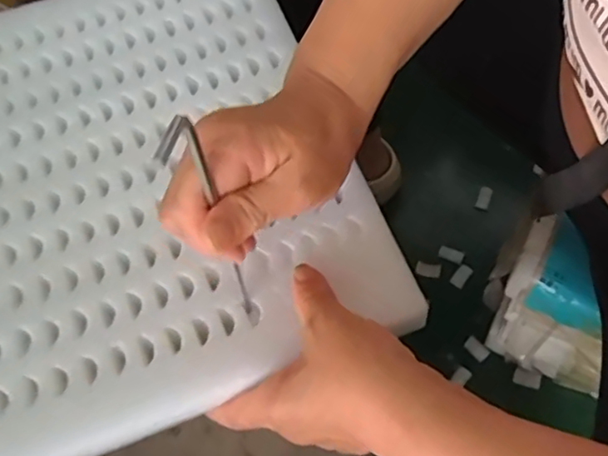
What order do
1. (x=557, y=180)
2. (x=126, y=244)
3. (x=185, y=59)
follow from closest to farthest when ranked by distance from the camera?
1. (x=557, y=180)
2. (x=126, y=244)
3. (x=185, y=59)

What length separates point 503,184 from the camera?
2.538 feet

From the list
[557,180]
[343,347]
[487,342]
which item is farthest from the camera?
[487,342]

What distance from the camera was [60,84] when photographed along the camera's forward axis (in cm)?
46.6

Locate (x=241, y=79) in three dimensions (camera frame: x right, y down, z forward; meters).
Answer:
(-0.041, -0.104, 0.450)

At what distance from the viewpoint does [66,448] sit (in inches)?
13.18

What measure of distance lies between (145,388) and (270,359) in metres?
0.067

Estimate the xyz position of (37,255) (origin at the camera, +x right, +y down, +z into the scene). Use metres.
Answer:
(-0.154, 0.017, 0.393)

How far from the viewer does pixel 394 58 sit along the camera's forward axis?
345 millimetres

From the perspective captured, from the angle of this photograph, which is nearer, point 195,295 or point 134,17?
point 195,295

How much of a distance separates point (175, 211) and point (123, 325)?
3.75 inches

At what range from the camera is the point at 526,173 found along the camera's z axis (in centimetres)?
78.1

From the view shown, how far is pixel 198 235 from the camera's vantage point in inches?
11.73

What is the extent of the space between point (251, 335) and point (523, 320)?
27.2cm

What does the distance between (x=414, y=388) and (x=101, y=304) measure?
0.193 metres

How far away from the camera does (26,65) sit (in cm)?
47.7

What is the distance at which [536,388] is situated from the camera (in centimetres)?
64.6

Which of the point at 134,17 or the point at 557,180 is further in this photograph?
the point at 134,17

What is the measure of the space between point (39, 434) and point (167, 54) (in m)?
0.268

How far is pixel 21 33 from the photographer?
0.490 metres

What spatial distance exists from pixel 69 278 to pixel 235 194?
0.136m

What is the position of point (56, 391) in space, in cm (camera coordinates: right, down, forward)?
(-12.7, 8.6, 34.4)
